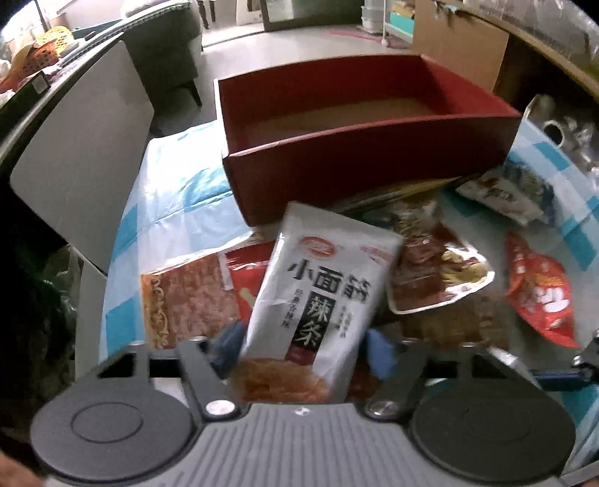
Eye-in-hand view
distance the spot at (x=204, y=158) to the spot at (x=463, y=109) (inches): 12.2
the spot at (x=204, y=158)-the spot at (x=399, y=233) closer to camera: spot at (x=399, y=233)
depth of the spot at (x=422, y=379) (inches): 2.9
depth order the spot at (x=463, y=109) vs the spot at (x=230, y=288) - farther: spot at (x=463, y=109)
